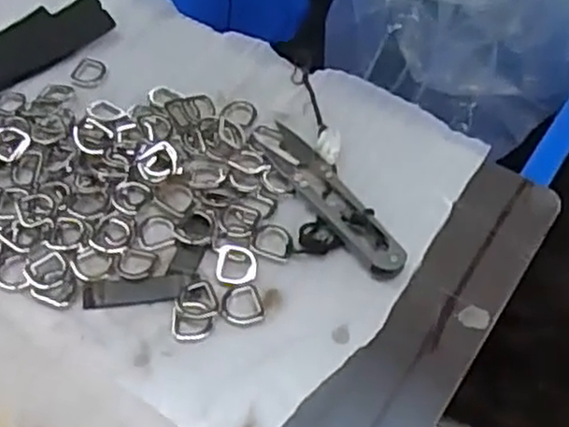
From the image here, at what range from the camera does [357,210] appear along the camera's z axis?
0.336m

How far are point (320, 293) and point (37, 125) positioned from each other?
16.9cm

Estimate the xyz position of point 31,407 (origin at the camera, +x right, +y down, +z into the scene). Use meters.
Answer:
(-0.100, 0.077, 0.284)

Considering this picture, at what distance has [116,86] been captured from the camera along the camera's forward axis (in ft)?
1.284

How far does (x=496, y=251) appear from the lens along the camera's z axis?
336mm

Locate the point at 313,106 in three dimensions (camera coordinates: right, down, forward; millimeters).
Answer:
(15, -54, 376)

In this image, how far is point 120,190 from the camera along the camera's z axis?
0.347 metres

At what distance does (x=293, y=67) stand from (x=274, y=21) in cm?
36.1

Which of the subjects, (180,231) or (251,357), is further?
(180,231)

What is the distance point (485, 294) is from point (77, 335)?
0.177 meters

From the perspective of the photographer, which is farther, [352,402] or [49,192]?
[49,192]

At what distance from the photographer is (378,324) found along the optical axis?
31.2cm

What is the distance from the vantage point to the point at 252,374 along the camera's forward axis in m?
0.297

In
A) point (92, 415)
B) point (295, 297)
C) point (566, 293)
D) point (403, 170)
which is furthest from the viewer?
point (566, 293)

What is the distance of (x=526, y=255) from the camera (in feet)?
1.095

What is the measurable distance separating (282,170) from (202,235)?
2.00 inches

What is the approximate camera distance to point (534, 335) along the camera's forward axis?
18.44 inches

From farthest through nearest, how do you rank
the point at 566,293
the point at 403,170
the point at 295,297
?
the point at 566,293 > the point at 403,170 > the point at 295,297

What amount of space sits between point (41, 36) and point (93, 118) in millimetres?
73

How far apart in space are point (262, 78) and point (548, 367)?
264mm

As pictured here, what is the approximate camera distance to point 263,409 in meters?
0.288

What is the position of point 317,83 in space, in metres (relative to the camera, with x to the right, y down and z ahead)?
(0.017, -0.067, 0.386)
